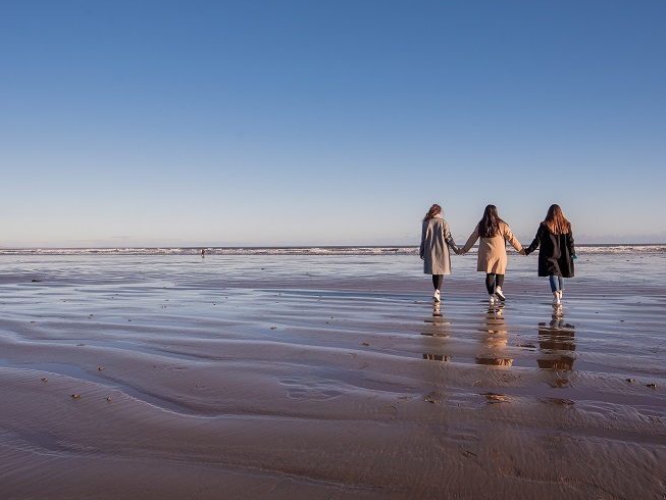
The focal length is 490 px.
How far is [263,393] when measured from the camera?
4.08 meters

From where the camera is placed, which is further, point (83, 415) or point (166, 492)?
point (83, 415)

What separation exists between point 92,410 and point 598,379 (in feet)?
14.0

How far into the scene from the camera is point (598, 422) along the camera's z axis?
10.7 feet

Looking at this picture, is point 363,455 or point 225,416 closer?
point 363,455

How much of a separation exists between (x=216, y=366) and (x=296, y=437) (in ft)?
6.97

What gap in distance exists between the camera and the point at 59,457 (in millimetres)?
2902

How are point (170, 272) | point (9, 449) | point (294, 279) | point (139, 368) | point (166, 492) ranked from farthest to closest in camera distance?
point (170, 272), point (294, 279), point (139, 368), point (9, 449), point (166, 492)

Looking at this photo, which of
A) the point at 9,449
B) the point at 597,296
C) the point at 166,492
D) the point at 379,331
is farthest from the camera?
the point at 597,296

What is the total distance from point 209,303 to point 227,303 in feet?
1.35

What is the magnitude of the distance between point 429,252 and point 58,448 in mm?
9153

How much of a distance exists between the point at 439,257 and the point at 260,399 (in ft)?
25.7

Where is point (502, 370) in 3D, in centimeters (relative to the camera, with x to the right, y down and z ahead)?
(163, 117, 467)

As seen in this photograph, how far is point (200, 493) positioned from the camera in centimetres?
245

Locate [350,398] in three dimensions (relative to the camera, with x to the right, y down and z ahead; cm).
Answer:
(14, 119, 388)

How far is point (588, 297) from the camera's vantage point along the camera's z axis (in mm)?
11389

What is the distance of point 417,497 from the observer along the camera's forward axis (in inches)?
94.6

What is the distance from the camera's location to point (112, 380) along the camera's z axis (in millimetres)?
4556

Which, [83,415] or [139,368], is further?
[139,368]

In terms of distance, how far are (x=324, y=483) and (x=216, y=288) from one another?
12.6 meters

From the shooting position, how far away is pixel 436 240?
1119cm

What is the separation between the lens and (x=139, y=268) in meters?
26.3

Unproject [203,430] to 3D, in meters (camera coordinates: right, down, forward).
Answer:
(-0.87, 1.22, 3.27)
